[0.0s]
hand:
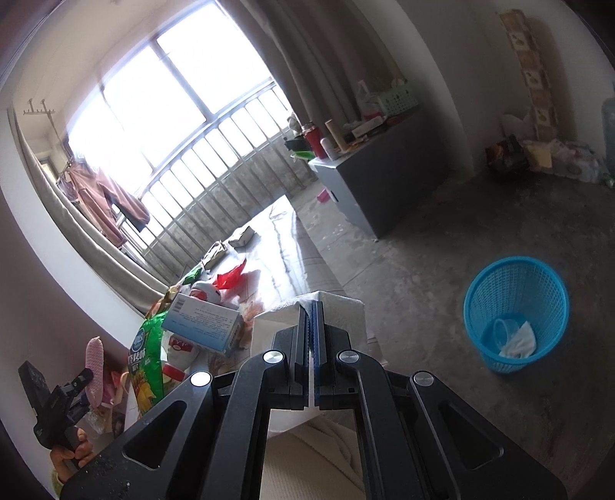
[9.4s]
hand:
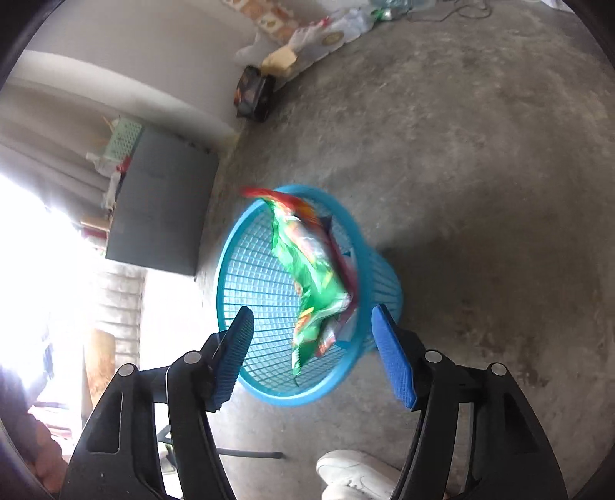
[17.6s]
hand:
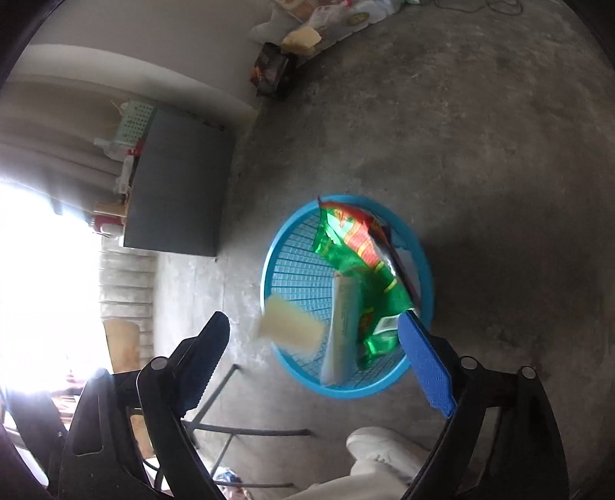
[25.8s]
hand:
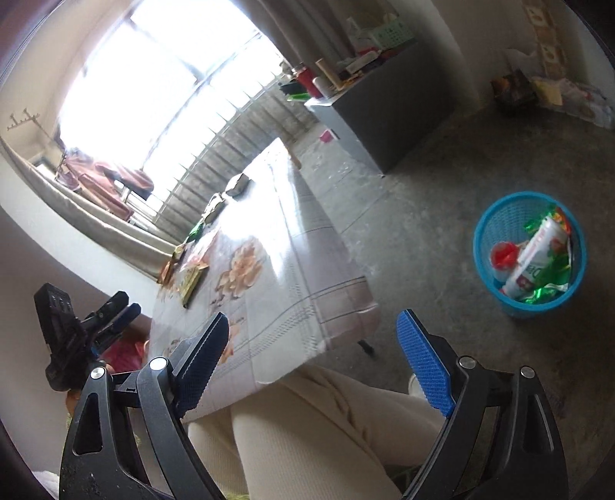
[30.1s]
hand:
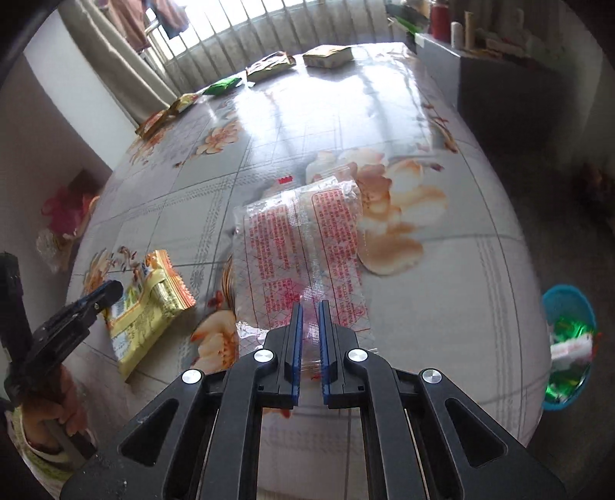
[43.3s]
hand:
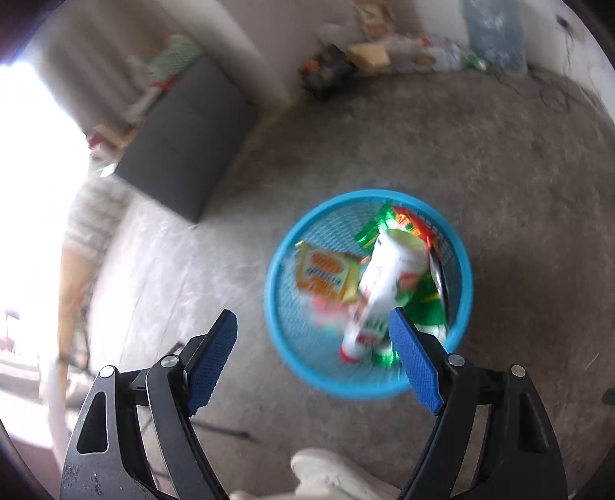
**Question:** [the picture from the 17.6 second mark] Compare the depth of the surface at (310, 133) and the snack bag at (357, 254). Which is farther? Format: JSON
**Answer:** {"answer": "surface at (310, 133)"}

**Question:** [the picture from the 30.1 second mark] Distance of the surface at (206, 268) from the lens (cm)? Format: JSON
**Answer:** {"answer_cm": 14}

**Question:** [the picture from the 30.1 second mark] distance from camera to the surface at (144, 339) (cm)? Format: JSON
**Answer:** {"answer_cm": 12}

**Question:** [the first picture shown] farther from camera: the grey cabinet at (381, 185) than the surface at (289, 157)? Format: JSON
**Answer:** {"answer": false}

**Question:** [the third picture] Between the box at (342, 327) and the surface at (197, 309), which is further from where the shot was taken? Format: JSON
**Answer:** {"answer": "surface at (197, 309)"}

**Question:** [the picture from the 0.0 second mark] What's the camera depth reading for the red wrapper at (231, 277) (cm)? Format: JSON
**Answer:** {"answer_cm": 45}

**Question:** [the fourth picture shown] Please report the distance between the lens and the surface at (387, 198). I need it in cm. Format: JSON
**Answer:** {"answer_cm": 89}

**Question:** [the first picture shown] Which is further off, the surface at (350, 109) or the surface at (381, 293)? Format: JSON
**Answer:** {"answer": "surface at (350, 109)"}

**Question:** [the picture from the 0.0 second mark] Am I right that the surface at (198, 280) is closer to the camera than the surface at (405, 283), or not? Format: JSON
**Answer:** {"answer": true}

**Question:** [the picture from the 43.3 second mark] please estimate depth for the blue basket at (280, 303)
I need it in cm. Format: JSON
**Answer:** {"answer_cm": 36}

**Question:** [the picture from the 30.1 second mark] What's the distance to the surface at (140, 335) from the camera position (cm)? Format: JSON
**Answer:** {"answer_cm": 12}

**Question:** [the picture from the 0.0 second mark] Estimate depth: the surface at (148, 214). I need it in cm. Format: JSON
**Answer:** {"answer_cm": 182}

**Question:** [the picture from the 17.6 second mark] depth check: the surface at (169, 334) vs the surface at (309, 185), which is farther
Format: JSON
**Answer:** {"answer": "surface at (169, 334)"}

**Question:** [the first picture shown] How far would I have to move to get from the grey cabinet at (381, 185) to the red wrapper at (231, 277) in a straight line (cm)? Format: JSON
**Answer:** {"answer_cm": 77}

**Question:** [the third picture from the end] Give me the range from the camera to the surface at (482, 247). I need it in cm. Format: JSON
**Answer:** {"answer_cm": 36}

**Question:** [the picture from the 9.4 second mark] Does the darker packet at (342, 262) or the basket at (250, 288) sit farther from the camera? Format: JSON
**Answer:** {"answer": "basket"}

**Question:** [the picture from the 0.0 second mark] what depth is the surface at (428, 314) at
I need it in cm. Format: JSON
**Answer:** {"answer_cm": 68}

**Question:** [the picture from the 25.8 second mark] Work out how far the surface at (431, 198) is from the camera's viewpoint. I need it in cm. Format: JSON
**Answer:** {"answer_cm": 74}

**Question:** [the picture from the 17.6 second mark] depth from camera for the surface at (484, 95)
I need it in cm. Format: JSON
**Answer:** {"answer_cm": 32}

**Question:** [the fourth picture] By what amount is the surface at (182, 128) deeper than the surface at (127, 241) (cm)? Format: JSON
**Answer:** {"answer_cm": 50}

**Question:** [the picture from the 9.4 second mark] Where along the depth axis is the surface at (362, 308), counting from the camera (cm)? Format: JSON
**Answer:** {"answer_cm": 21}

